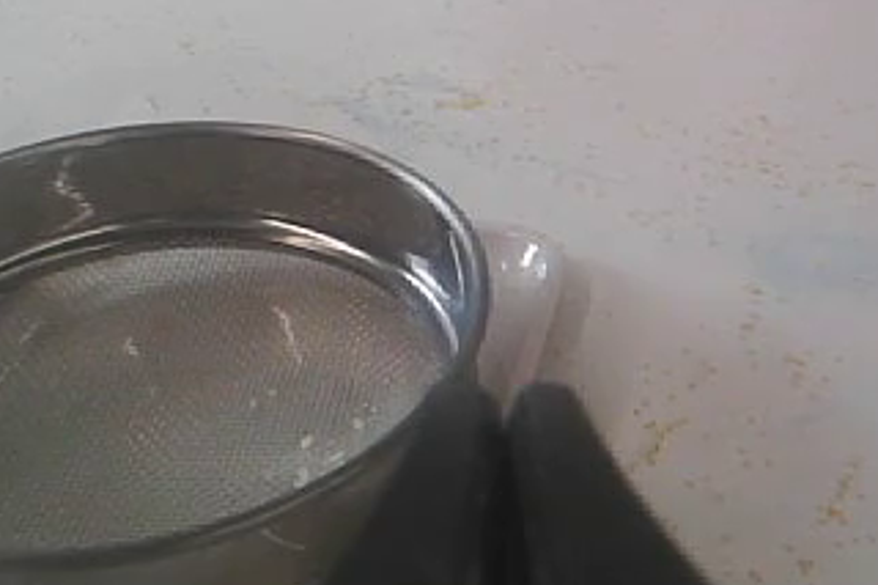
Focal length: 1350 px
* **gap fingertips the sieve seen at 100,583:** 8.5 inches
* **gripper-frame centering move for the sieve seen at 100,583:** left by 3.3 inches and down by 5.0 inches
